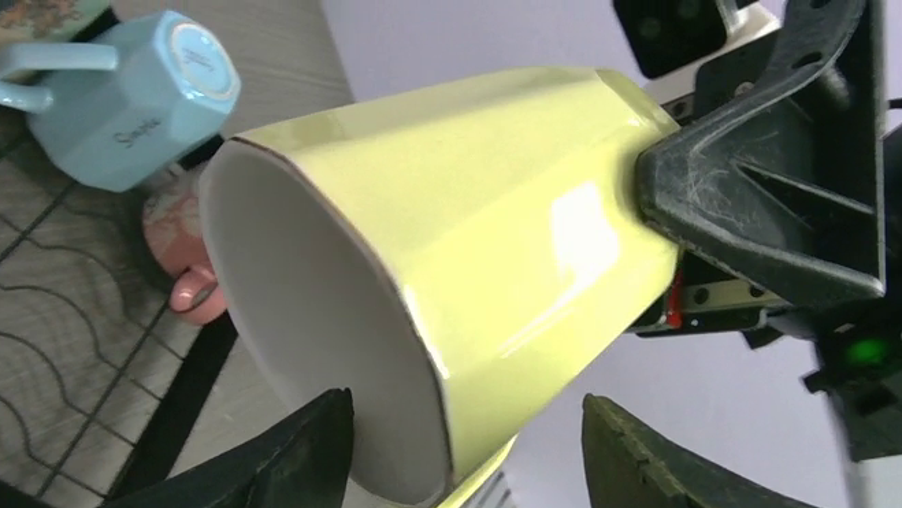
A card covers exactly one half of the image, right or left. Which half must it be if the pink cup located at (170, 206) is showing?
Right

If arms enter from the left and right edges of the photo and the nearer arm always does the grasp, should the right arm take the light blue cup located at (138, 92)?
No

